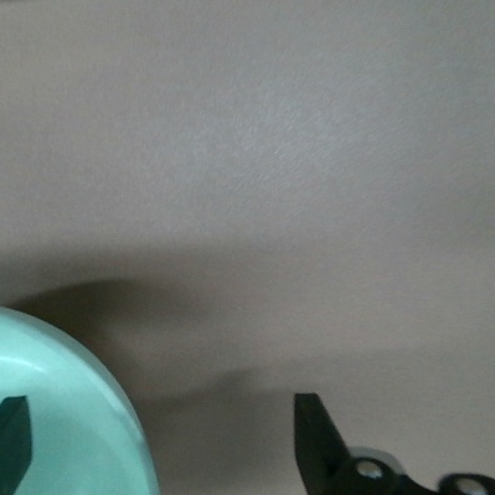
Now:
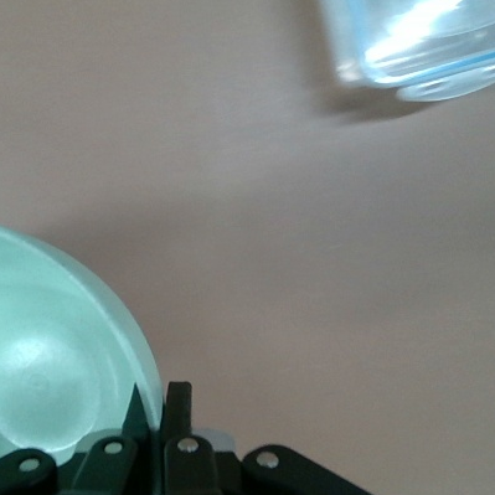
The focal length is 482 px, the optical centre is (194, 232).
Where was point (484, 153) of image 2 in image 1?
[164, 89]
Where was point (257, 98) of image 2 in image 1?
out of view
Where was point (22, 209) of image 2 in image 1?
out of view
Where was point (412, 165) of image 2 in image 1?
[20, 94]
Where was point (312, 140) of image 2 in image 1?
out of view
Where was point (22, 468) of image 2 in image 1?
on the gripper
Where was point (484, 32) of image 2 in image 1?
out of view
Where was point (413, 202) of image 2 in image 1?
[18, 169]
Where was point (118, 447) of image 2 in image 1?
on the gripper
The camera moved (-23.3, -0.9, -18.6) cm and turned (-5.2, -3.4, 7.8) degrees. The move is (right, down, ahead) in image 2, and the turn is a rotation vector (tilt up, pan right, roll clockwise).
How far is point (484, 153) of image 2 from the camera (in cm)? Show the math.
Match in image 1: (164, 89)
Lens distortion: small
With the camera's turn undone = (164, 89) rotated by (5.2, 3.4, -7.8) degrees = (169, 44)
Shift in x = 169 - 484 = -315 px
Pixels from centre = 169 - 194 = -25 px
Depth = (focal length * move right - pixels from centre * move ahead) / shift = (482 * (-23.3) - (-25) * (-18.6)) / (-315) = (-11230.6 - 465) / (-315) = -11695.6 / (-315) = 37.1 cm
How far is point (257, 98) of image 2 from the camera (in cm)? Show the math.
Match in image 1: out of view, so can't triangulate
Depth by eye: about 36.3 cm
